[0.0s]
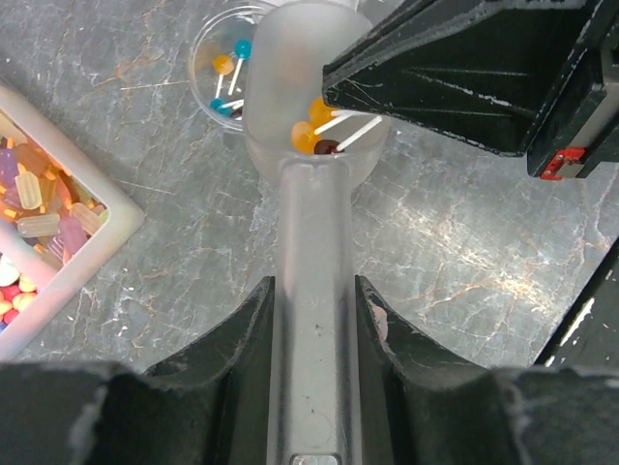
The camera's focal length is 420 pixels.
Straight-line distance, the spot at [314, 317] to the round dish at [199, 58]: 0.279 metres.
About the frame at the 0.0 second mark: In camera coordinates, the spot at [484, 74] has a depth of 0.139 metres.
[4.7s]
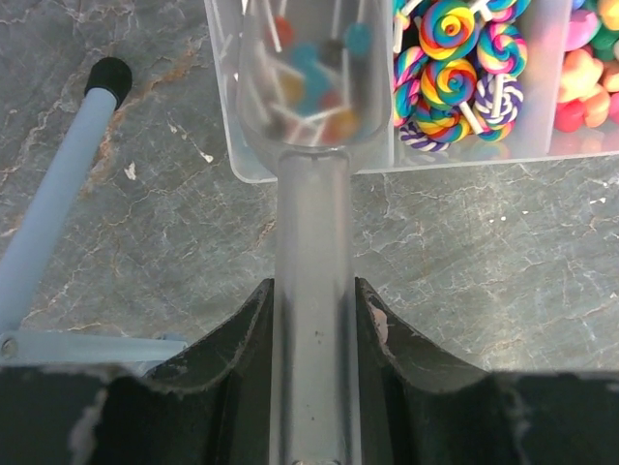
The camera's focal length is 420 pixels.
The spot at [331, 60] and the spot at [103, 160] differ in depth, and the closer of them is the spot at [331, 60].
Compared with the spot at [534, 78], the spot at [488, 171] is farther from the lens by 0.059 metres.
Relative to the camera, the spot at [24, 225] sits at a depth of 0.154 metres.
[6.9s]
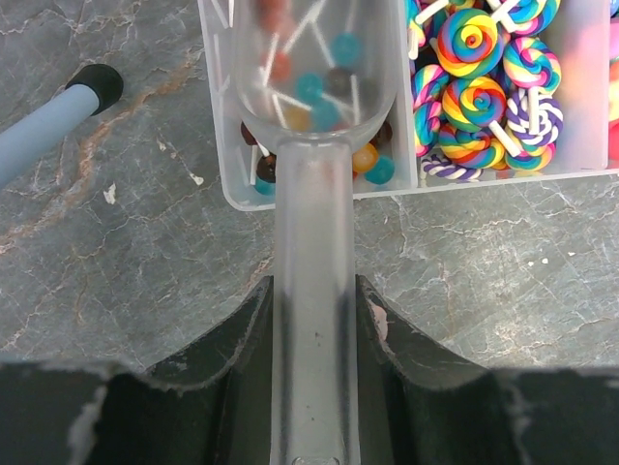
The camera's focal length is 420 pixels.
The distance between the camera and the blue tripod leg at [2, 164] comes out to 0.138 metres.
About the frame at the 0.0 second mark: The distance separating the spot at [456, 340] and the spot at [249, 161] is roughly 0.216 metres.
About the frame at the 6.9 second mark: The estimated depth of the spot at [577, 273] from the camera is 0.212 metres.
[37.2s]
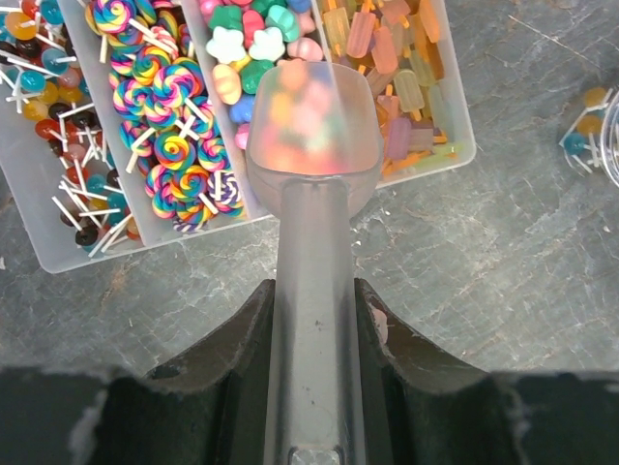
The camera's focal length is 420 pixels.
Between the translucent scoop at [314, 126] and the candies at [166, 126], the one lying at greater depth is the candies.
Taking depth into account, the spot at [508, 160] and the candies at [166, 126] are 0.239 metres apart.
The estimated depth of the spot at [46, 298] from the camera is 0.345 metres.
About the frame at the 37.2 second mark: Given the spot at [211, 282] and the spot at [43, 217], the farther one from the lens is the spot at [211, 282].
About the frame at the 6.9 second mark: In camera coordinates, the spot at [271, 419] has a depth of 0.105 metres.
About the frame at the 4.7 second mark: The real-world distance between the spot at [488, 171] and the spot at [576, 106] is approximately 0.057 metres.
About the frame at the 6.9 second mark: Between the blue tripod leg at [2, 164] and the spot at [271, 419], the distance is 0.118 metres.
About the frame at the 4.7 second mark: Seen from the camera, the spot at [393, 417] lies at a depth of 0.054 metres.
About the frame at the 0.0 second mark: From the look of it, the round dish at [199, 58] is 0.331 metres from the camera.
